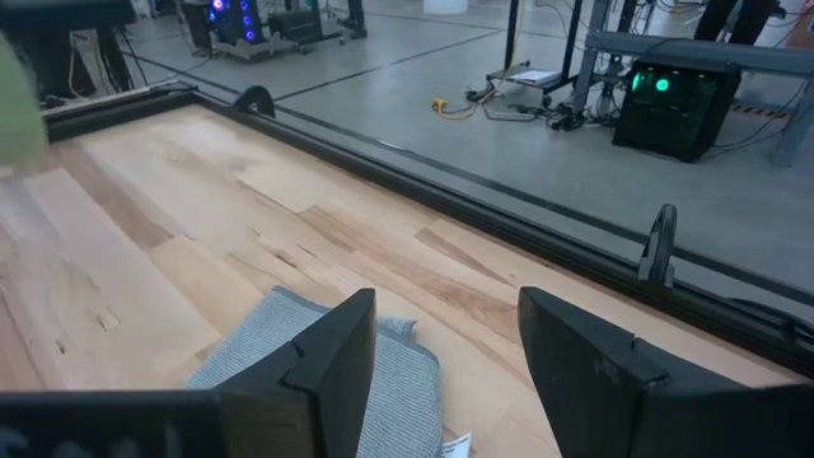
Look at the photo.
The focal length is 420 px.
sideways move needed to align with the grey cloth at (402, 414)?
1.4cm to the left.

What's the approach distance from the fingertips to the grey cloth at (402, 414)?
Approx. 8.6cm.

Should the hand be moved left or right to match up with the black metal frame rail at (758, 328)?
Right.

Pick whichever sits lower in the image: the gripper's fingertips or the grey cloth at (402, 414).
The grey cloth at (402, 414).

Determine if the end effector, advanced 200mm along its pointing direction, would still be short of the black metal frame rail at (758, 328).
No.

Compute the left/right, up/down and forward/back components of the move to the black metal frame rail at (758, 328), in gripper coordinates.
22.1cm to the right / 10.0cm down / 13.6cm forward.

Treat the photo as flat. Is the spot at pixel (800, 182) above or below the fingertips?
Above.

